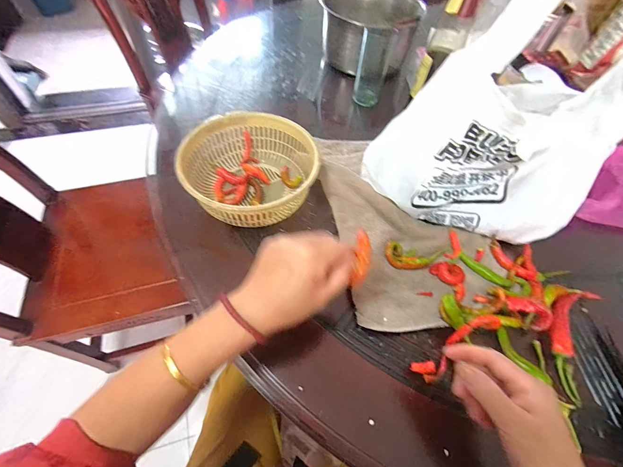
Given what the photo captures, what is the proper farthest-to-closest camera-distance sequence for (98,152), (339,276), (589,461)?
(98,152) > (589,461) > (339,276)

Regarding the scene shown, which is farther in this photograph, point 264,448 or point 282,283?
point 264,448

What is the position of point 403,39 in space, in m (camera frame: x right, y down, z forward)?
(0.200, -0.422, 0.646)

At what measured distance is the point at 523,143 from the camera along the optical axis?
0.389 metres

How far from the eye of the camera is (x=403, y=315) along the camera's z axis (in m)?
0.364

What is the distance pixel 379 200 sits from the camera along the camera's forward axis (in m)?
0.439

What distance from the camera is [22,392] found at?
1036 mm

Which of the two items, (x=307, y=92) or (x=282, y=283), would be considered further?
(x=307, y=92)

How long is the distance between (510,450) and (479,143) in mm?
309

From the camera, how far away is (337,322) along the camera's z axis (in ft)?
1.213

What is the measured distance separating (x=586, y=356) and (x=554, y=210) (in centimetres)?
18.7

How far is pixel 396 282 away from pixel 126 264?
2.639ft

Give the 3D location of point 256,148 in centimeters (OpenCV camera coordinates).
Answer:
(-9.4, -14.6, 50.5)

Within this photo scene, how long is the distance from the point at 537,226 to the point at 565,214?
34 mm

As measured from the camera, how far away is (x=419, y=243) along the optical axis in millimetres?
406

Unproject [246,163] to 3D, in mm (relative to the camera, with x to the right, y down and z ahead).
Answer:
(-105, -113, 474)

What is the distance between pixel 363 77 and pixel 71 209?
87.9cm

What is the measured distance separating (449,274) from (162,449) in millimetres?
952

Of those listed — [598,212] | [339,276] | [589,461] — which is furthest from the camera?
[598,212]

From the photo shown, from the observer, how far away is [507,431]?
0.748 ft

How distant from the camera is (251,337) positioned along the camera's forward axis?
0.245 meters

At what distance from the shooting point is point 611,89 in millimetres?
316

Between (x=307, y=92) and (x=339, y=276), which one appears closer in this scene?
(x=339, y=276)
